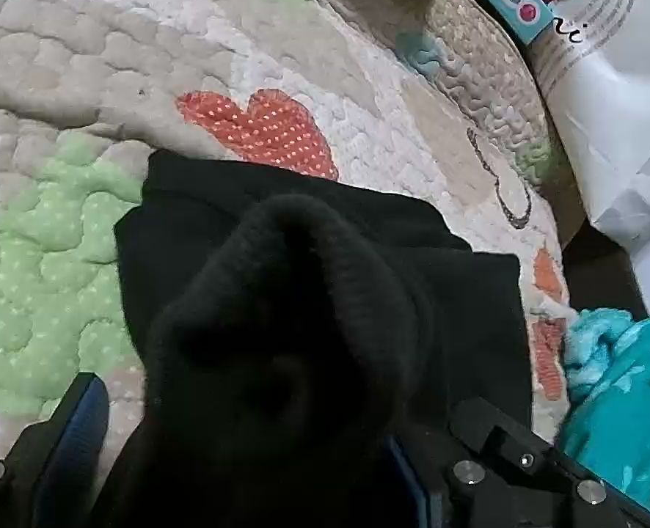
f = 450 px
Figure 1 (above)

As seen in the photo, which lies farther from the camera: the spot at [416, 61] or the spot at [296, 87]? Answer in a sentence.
Between the spot at [416, 61] and the spot at [296, 87], the object deeper in the scene is the spot at [416, 61].
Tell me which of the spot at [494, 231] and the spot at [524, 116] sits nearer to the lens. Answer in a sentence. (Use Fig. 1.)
Of the spot at [494, 231] and the spot at [524, 116], nearest the camera position is the spot at [494, 231].
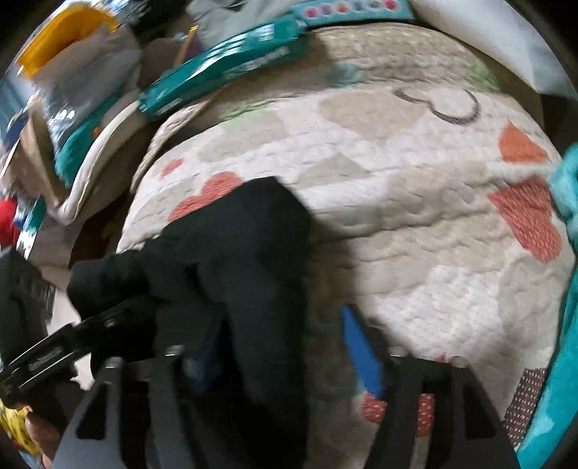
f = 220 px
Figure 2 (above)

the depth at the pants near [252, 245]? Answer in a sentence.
From where the picture was taken, the pants near [252, 245] are about 12.1 centimetres away.
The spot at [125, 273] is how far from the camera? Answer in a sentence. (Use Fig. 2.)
The distance from the camera to the spot at [125, 273] is 12.5 centimetres.
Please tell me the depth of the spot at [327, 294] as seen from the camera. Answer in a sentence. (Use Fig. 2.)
The spot at [327, 294] has a depth from the camera of 15.0 centimetres.
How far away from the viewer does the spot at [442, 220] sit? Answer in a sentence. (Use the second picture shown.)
The distance from the camera to the spot at [442, 220] comes out to 13.2 centimetres.
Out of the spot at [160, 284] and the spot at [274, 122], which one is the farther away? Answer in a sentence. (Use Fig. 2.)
Comparing how far the spot at [160, 284] and the spot at [274, 122] are from the camera, the farther is the spot at [274, 122].
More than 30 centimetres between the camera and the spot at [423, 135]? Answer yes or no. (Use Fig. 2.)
no
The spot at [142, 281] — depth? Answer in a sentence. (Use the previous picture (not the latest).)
The camera sees the spot at [142, 281] at a depth of 12.6 centimetres.
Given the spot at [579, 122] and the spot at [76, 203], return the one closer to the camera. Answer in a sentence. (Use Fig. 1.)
Of the spot at [579, 122] and the spot at [76, 203], the camera is closer to the spot at [76, 203].
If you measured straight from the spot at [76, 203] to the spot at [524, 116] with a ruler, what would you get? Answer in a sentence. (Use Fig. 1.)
distance from the spot at [76, 203] to the spot at [524, 116] is roughly 52.7 centimetres
